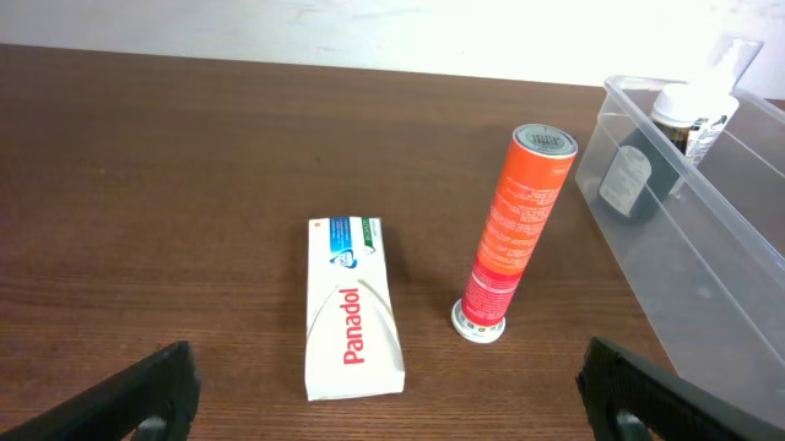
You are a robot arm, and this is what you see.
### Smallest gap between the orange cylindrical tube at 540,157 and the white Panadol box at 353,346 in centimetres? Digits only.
4

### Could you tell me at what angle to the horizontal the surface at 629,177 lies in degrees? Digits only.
87

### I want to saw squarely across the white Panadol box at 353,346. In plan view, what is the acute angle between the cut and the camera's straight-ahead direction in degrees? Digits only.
82

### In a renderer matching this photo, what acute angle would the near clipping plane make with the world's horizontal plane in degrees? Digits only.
48

